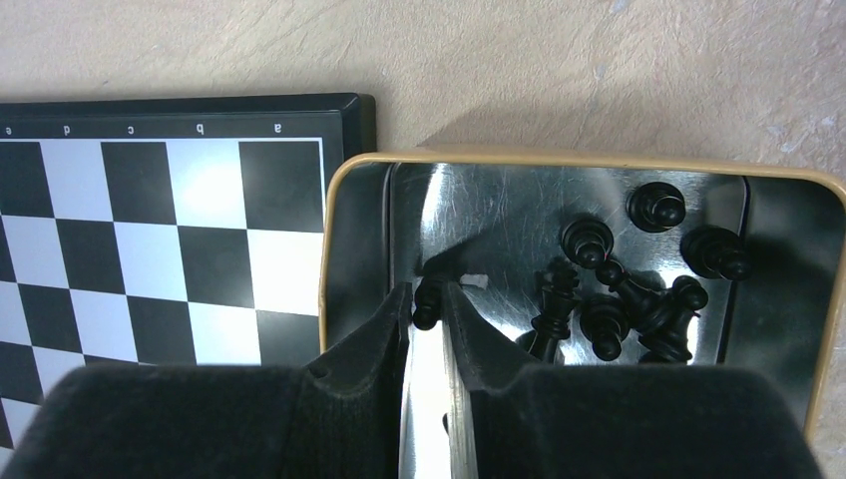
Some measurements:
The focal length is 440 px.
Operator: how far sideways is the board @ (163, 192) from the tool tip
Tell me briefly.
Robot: Approximately 0.10 m to the left.
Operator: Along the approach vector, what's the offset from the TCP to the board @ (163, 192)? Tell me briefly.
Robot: Something like 0.04 m.
